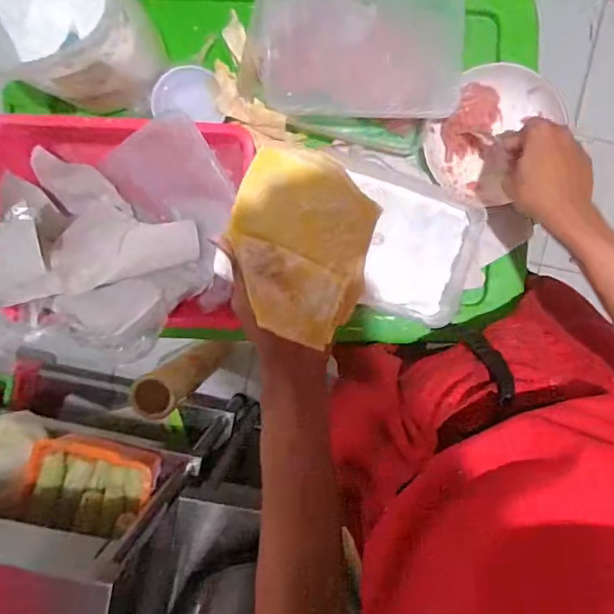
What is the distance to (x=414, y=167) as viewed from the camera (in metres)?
0.630

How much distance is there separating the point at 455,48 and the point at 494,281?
0.993 feet

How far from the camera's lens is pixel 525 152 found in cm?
46.4

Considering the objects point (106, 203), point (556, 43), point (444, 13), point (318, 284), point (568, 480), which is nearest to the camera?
point (568, 480)

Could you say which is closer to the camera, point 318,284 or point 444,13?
point 318,284

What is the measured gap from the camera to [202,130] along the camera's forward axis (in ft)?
1.770

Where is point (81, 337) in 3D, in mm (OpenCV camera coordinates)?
(-253, 33, 605)

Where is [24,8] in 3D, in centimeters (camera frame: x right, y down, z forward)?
(-32.9, -35.4, 60.9)

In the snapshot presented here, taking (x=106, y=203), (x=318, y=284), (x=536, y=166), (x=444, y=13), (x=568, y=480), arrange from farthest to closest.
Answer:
1. (x=106, y=203)
2. (x=444, y=13)
3. (x=536, y=166)
4. (x=318, y=284)
5. (x=568, y=480)

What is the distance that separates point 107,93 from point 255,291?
1.137 ft

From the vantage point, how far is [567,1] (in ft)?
4.597

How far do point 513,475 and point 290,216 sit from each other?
254 millimetres

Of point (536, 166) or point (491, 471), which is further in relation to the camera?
point (536, 166)

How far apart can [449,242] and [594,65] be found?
1.396 meters

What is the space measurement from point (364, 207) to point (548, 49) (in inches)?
61.20

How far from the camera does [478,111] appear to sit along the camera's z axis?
588 mm

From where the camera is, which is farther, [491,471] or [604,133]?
[604,133]

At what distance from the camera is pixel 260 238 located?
15.78 inches

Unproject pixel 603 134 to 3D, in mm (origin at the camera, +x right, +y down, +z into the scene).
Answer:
(1078, -625, 1625)

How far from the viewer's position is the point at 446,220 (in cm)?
63.3

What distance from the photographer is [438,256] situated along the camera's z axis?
643mm

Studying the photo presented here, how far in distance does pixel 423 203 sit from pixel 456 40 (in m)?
0.200

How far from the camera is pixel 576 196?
43.6cm
